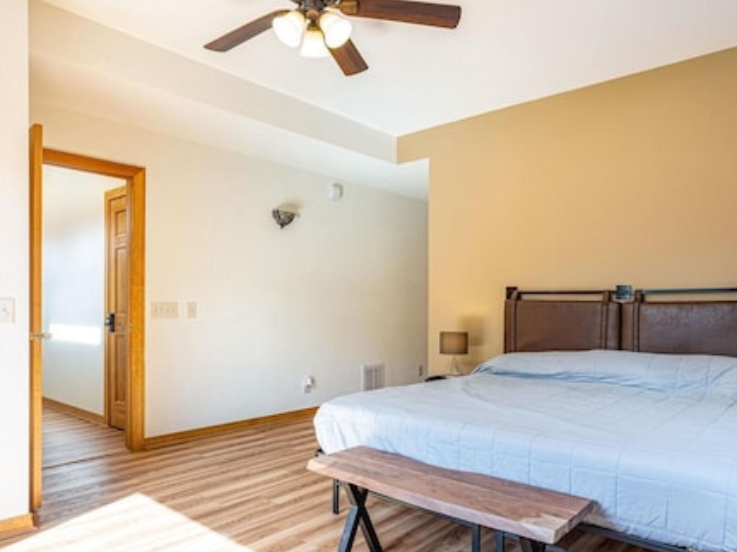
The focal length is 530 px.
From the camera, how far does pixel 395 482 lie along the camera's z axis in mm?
1978

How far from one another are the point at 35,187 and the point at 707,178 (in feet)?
13.2

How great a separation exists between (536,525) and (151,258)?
3.69 m

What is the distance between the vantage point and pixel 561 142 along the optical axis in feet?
13.5

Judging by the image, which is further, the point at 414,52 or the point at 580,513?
the point at 414,52

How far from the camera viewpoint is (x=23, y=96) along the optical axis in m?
2.78

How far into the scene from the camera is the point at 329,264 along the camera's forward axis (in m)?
5.60

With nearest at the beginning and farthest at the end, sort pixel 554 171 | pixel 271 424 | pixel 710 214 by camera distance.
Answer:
pixel 710 214
pixel 554 171
pixel 271 424

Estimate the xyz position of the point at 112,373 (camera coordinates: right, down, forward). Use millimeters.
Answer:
(-2369, 918, 5032)

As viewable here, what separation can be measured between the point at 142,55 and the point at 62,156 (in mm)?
1071

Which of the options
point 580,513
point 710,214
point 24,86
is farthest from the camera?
point 710,214

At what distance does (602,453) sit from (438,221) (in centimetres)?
330

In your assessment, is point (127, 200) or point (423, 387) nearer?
point (423, 387)

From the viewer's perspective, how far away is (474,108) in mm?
4477

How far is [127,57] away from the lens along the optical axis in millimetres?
3428

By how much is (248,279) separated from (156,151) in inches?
51.0

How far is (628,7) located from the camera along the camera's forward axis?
9.50 ft

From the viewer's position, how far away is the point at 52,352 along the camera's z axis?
6247 mm

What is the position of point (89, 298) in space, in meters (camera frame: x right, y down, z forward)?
(-2.76, 0.24, 5.46)

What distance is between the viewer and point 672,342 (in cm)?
338

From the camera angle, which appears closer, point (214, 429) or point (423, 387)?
point (423, 387)

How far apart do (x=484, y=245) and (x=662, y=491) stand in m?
3.07

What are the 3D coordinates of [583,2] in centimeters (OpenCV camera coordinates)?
(116, -146, 286)
